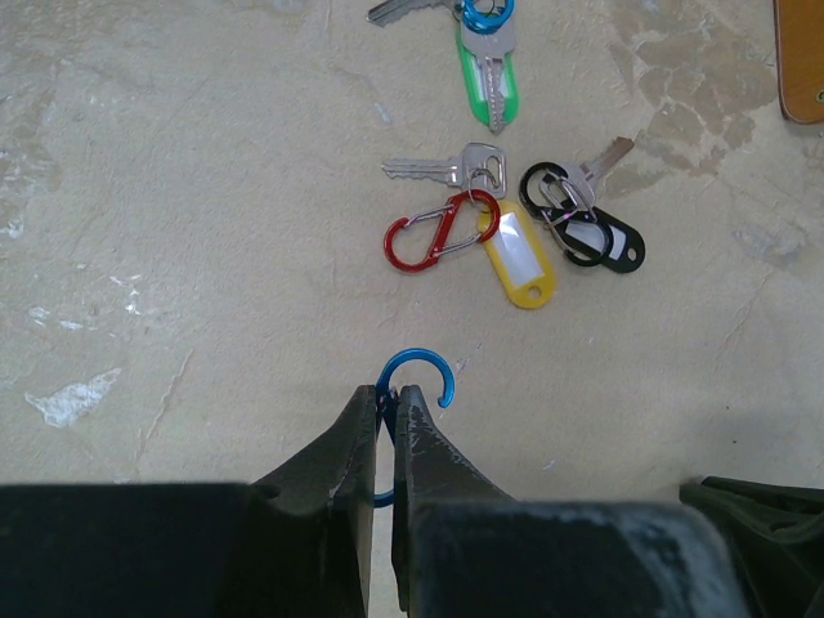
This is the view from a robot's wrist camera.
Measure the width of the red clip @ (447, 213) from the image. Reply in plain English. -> The red clip @ (447, 213): about 1.9 centimeters.
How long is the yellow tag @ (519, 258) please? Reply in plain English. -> Maybe 4.1 centimeters.
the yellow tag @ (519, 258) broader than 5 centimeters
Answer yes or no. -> No
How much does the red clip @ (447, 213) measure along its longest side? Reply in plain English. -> Roughly 5.1 centimeters.
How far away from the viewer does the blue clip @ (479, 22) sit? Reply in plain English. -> Estimated at 20.6 centimeters.
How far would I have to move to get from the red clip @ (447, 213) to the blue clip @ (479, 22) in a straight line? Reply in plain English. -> Around 8.1 centimeters, point to point.
